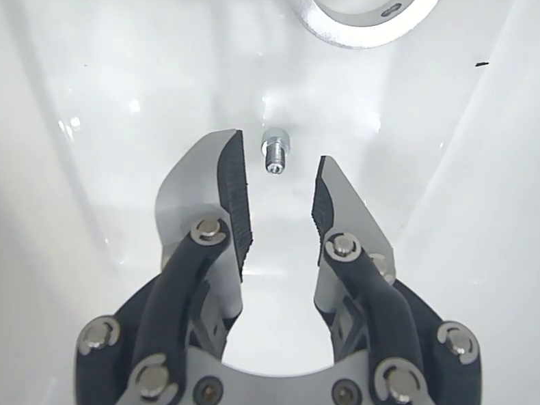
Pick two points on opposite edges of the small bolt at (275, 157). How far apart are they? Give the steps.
Real span ≈ 2.0 cm
Edge pixels: (275, 128), (275, 174)
Span in the image = 174 − 128 = 46 px
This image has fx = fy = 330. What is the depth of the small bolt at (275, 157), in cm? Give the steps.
Distance from the camera = focal length × real span / span in the image = 330 × 2.0 / 46 = 14.3 cm
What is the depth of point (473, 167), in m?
0.152
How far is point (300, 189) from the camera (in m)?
0.165
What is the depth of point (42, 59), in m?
0.124
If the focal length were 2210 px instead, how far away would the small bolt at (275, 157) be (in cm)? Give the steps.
Distance from the camera = focal length × real span / span in the image = 2210 × 2.0 / 46 = 96.1 cm
